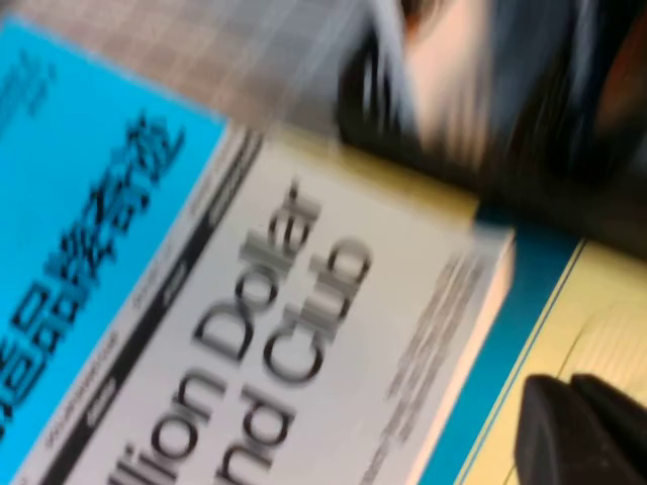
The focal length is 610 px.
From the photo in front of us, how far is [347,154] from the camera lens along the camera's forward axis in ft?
0.967

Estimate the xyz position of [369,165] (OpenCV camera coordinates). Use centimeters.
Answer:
(2.2, -4.3, 28.9)

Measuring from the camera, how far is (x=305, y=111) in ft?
1.267

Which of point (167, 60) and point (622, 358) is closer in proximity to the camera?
point (622, 358)

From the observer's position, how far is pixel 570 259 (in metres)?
0.257

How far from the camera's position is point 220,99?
40.6cm

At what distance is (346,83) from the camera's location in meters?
0.283

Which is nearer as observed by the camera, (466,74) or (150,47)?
(466,74)

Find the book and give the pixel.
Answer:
(254, 284)

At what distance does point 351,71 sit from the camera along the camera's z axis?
0.282 meters

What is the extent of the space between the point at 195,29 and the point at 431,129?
0.734 feet

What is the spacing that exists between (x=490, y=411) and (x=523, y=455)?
0.128 m

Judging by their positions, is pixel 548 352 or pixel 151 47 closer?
pixel 548 352

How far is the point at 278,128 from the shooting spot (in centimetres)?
38.6

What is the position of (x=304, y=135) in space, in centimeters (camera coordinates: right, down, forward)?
(-1.1, -7.4, 38.0)

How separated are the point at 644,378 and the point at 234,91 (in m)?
0.294

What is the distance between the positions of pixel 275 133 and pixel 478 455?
23.2 cm

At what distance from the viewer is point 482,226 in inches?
10.62
